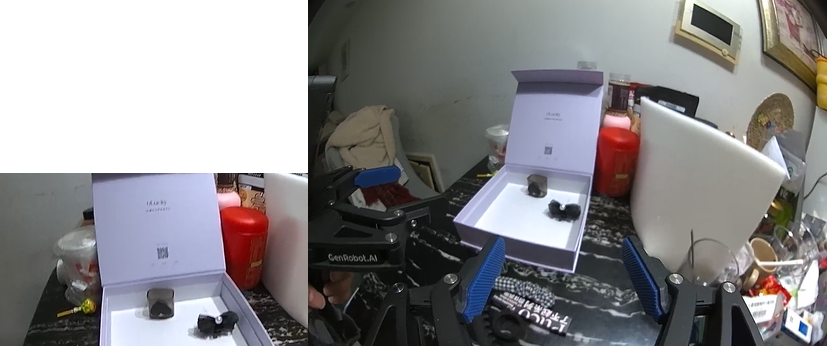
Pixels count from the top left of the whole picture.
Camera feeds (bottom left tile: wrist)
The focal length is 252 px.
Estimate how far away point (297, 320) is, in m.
0.43
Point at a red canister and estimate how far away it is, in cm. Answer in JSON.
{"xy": [244, 247], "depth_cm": 44.4}
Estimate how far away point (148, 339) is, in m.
0.40
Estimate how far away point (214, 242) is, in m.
0.45
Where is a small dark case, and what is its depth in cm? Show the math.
Location: (160, 304)
Edges: (160, 288), (160, 319)
Size in pixels = 319 - 288 = 31 px
Real size: about 5.5 cm
Depth = focal length * real size / size in pixels = 252 * 5.5 / 31 = 44.7 cm
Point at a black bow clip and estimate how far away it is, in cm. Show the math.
Location: (216, 324)
Edges: (197, 327), (237, 321)
Size in pixels = sqrt((237 - 197)^2 + (327 - 321)^2) = 40 px
Real size: about 6.5 cm
Depth = focal length * real size / size in pixels = 252 * 6.5 / 40 = 41.0 cm
